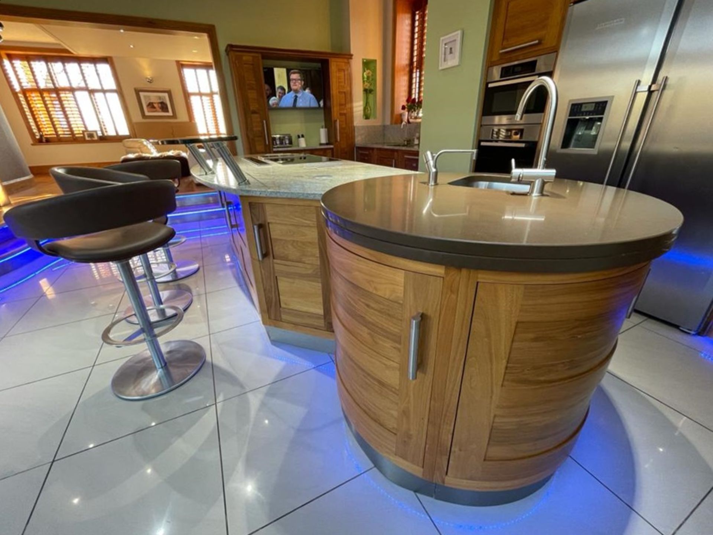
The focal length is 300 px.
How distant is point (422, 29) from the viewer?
4.65m

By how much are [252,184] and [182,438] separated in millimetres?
1214

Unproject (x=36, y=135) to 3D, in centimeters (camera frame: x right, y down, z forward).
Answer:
(-868, -358, 803)

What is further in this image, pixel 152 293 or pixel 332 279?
pixel 152 293

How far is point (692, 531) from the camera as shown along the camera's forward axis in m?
0.94

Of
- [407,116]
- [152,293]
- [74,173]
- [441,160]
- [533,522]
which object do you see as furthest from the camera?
[407,116]

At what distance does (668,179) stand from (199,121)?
11.4 meters

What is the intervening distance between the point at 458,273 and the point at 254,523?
3.51 ft

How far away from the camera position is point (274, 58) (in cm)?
488

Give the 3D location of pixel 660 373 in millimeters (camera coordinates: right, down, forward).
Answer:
(1598, 560, 1556)

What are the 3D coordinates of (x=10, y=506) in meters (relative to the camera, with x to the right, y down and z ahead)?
(-1.23, 0.85, 1.05)

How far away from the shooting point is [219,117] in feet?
32.7

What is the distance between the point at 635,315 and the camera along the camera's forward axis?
204 centimetres

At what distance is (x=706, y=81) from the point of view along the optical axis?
148cm

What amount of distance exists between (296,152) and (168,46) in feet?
14.6

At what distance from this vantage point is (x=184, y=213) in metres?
4.56

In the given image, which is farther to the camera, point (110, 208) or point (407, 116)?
point (407, 116)

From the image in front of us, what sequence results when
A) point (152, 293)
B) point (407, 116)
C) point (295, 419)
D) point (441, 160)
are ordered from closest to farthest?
point (295, 419) < point (152, 293) < point (441, 160) < point (407, 116)

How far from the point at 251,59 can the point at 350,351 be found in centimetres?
523

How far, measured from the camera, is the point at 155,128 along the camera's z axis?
9031 millimetres

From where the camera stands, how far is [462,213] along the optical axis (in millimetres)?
800

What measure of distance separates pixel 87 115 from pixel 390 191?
1157 centimetres

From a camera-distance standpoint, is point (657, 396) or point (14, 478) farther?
point (657, 396)
